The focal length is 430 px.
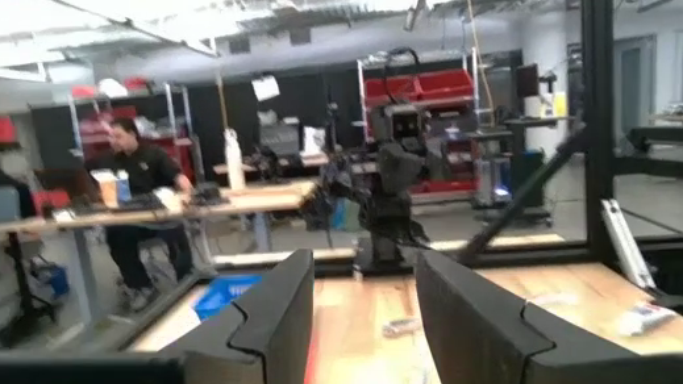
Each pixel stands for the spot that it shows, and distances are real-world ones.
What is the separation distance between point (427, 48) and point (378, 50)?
50.3 cm

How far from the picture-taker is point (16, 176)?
2565 mm

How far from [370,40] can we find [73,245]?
3.304 m

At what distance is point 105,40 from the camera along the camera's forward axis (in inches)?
168.96

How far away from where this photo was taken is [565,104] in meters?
3.850

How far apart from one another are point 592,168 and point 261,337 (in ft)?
2.579

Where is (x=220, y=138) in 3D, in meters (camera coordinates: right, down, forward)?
(-1.179, -0.516, 4.115)

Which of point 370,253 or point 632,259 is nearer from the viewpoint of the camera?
point 632,259

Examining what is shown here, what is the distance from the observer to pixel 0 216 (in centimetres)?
243.4

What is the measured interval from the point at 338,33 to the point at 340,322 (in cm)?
425.2

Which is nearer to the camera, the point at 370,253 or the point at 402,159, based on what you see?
the point at 402,159

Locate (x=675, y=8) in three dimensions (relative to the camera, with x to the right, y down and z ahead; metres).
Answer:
(3.237, -1.778, 4.222)

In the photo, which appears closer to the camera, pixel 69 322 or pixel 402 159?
pixel 402 159

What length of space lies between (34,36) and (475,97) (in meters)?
4.385

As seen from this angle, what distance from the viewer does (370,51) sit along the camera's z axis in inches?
175.02

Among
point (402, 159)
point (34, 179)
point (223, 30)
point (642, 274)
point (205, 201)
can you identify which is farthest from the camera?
point (223, 30)

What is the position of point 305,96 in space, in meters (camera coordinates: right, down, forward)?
(-0.344, -0.912, 4.091)

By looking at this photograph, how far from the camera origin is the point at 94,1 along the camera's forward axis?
11.737 ft

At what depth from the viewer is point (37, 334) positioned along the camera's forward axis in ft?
8.764

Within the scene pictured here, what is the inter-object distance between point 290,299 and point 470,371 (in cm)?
3.4

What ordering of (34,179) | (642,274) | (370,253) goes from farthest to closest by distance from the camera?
(34,179) > (370,253) > (642,274)

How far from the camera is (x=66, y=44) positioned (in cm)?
419.5

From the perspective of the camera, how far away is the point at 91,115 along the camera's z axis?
13.256 ft
